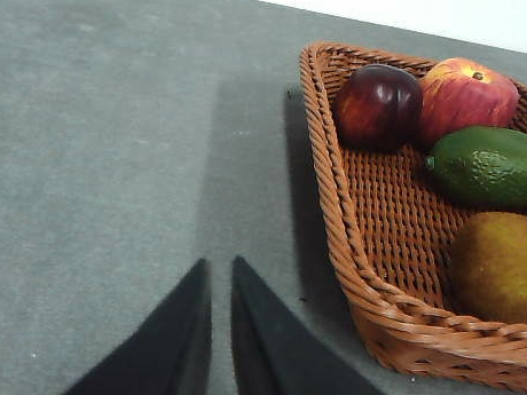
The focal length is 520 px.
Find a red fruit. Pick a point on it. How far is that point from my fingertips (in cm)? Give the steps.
Where the fingertips would meet: pixel (226, 273), depth ≈ 12.3 cm
Red fruit: pixel (464, 96), depth ≈ 36.7 cm
Forward = object depth − fingertip depth = 36.7 − 12.3 = 24.4 cm
Right of the fingertips ≈ 17.0 cm
Down from the fingertips ≈ -6.6 cm
Straight-line distance = √(forward² + right² + down²) = √(24.4² + 17.0² + (-6.6)²) = 30.5 cm
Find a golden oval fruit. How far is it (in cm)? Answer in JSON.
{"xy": [517, 271], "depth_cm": 24.6}
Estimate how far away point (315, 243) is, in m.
0.311
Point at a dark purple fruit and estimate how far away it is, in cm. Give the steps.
Pixel: (378, 105)
Opposite edges: (371, 150), (383, 64)
Span in pixels = √((383 − 371)² + (150 − 64)²) = 87 px
True span ≈ 6.3 cm
Depth = focal length × true span ÷ span in pixels = 520 × 6.3 ÷ 87 = 37.7 cm
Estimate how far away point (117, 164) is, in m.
0.343
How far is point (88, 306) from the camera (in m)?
0.246
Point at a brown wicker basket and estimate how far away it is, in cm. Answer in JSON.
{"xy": [386, 314], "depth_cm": 19.8}
